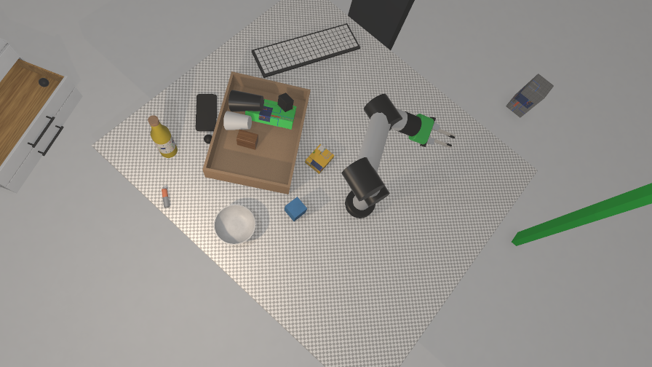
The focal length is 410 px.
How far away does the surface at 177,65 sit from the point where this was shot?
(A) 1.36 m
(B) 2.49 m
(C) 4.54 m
B
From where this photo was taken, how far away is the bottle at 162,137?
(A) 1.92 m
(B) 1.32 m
B
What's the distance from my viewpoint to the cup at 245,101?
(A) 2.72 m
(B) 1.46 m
B
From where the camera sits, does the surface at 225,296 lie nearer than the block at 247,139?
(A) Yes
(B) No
B
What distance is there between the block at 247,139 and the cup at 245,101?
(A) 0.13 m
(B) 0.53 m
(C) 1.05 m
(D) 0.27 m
A
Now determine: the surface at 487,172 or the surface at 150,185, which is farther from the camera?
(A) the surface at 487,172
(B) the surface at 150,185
A
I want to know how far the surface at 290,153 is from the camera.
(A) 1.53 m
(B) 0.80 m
A
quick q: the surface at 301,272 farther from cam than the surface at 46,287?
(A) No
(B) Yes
A
